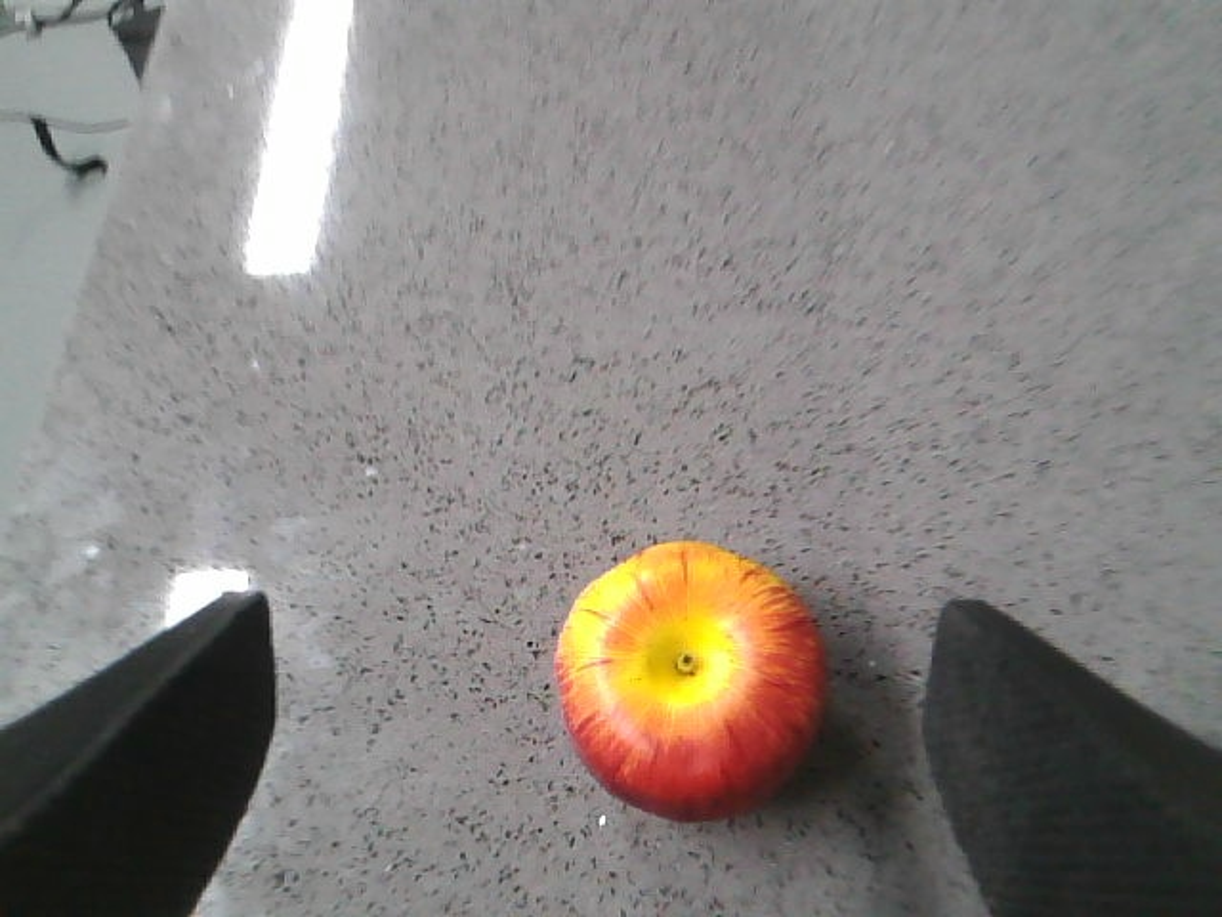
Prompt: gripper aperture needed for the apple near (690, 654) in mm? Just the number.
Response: 68

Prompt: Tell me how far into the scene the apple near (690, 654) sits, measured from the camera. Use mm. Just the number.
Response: 240

